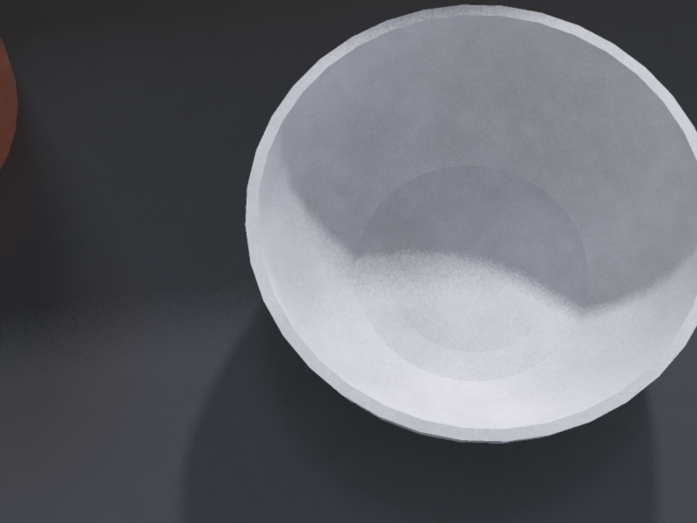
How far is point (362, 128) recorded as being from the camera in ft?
1.533

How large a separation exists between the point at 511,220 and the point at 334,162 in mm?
51

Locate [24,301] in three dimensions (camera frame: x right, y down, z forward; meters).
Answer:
(-0.086, 0.011, 0.469)

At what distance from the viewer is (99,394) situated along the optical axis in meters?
0.459

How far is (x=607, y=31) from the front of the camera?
501 millimetres

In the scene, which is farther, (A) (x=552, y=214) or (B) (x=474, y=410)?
(A) (x=552, y=214)

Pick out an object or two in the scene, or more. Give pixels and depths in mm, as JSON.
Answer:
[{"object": "bowl", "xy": [478, 223], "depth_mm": 474}]

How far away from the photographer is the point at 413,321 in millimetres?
463

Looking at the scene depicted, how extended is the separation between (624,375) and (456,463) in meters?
0.051

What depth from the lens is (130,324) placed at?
0.466 meters

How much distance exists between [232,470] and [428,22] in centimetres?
12.6

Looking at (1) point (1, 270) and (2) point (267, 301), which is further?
(1) point (1, 270)

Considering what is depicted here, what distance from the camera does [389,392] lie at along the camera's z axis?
0.441 metres

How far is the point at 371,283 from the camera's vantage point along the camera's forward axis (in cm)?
46.7

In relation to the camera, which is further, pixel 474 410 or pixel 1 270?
pixel 1 270

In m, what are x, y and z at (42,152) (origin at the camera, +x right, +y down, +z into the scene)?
(-0.084, -0.030, 0.485)

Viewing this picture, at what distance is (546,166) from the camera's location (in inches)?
18.72

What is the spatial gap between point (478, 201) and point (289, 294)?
6.6cm
